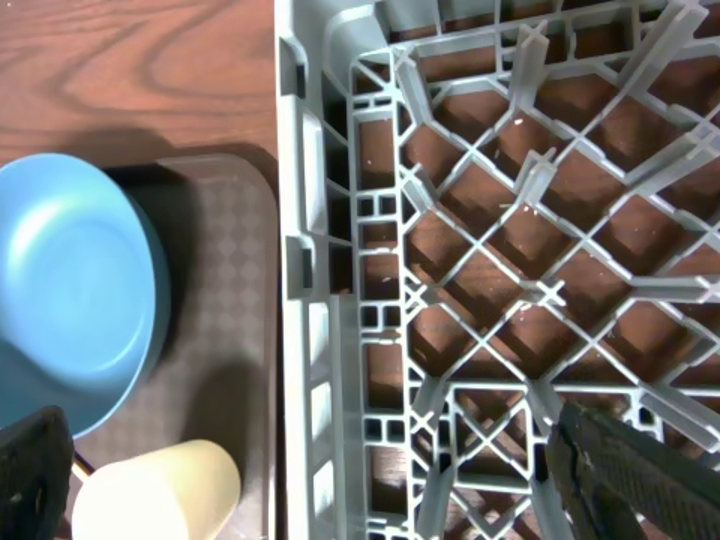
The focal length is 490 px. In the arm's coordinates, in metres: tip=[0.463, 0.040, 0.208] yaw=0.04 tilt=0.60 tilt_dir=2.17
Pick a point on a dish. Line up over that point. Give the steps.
Dish: pixel (53, 285)
Spot straight below the gripper: (422, 351)
Gap right in the picture ≈ -0.292 m
Gap up in the picture ≈ 0.040 m
Picture right, in the arm's axes = (cos(yaw), sin(yaw)) = (cos(0.04), sin(0.04)) = (0.999, 0.040)
Picture up, in the arm's axes = (-sin(yaw), cos(yaw)) = (-0.040, 0.999)
Move = gap right × picture right + gap up × picture up = -0.292 × (0.999, 0.040) + 0.040 × (-0.040, 0.999) = (-0.293, 0.028) m
Goal = tip + move = (0.463, 0.040) + (-0.293, 0.028) = (0.170, 0.068) m
Distance to move = √((-0.293)² + 0.028²) = 0.294 m
Lined up to begin with (within 0.02 m)? 0.294 ≥ 0.02, so no
